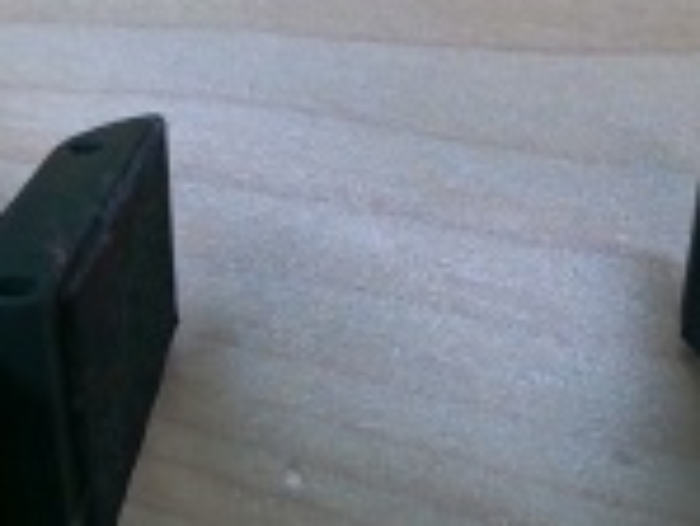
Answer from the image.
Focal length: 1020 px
(1) I'd like the distance from the camera to point column 256, row 241. Roughly is fine.
Solution: ~0.12 m
(2) I'd like the distance from the camera to point column 82, row 241. Roughly is fine.
Solution: ~0.07 m
(3) I'd like the distance from the camera to point column 124, row 72. Roughly is fine.
Solution: ~0.13 m
(4) I'd like the distance from the camera to point column 378, row 410. Roughly is fine.
Solution: ~0.11 m
(5) I'd like the distance from the camera to point column 227, row 335. Roughly is fine.
Solution: ~0.11 m
